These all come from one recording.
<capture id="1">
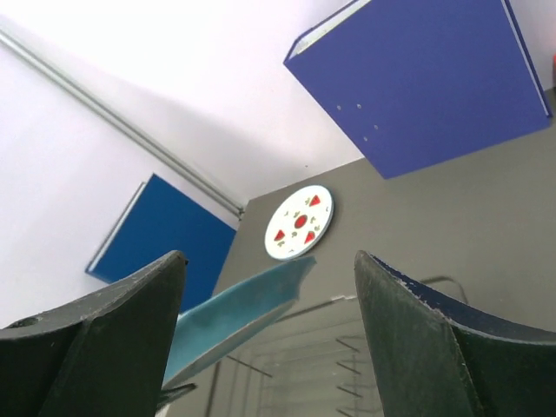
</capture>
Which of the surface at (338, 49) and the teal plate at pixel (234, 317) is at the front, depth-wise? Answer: the teal plate at pixel (234, 317)
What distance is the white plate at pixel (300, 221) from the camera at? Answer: 81 cm
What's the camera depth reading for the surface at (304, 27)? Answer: 58 cm
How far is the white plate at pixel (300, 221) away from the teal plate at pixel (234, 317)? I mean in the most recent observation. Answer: 58 cm
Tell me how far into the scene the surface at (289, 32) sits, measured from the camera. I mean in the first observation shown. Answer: 60 cm
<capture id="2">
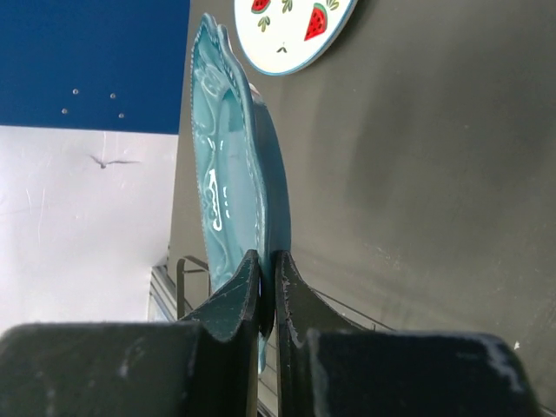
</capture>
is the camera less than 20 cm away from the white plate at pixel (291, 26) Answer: no
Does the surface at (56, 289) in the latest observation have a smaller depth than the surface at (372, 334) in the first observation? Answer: no
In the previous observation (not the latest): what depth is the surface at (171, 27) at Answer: 65 cm
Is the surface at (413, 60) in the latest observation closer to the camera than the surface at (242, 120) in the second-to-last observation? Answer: yes
